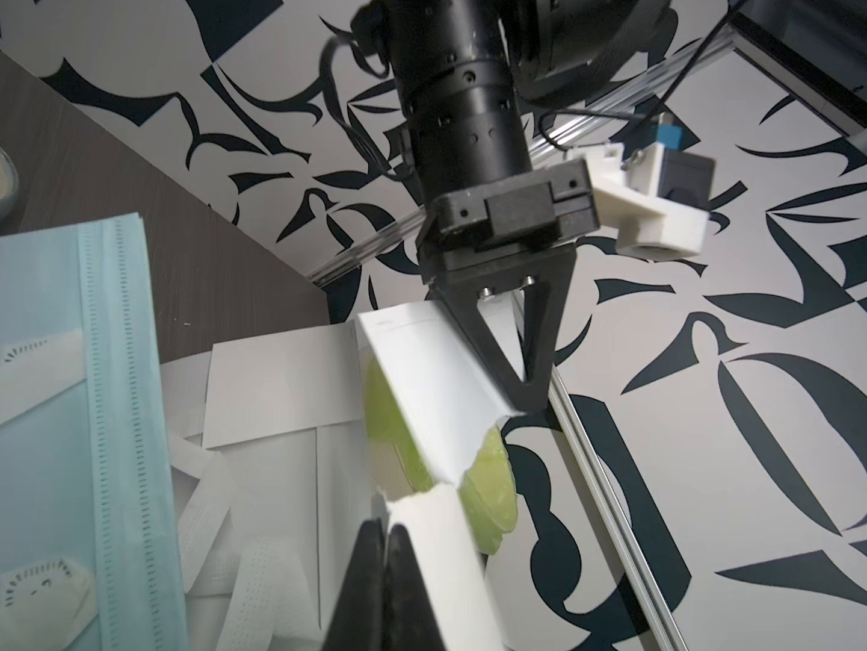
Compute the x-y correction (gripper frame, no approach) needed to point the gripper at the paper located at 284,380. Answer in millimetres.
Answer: Shift 96 millimetres left and 110 millimetres down.
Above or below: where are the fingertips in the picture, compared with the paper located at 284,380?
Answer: The fingertips appear below the paper located at 284,380 in the picture.
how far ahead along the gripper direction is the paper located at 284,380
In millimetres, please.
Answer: 212 millimetres from the fingertips.
